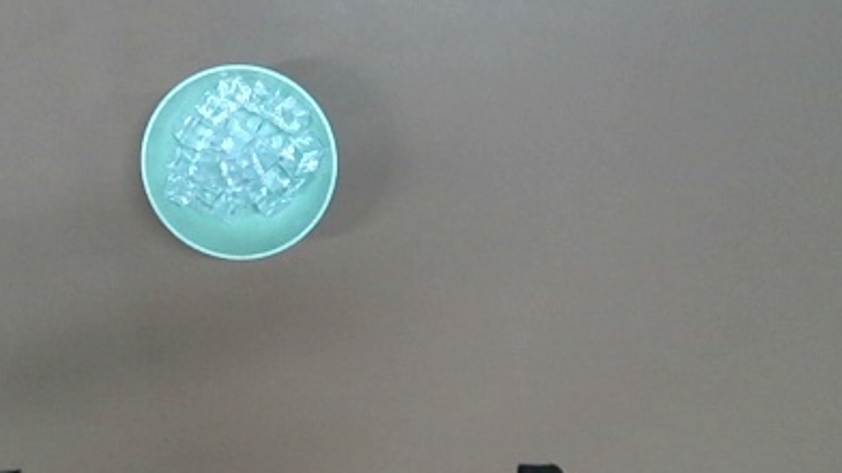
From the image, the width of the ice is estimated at 10.2cm.
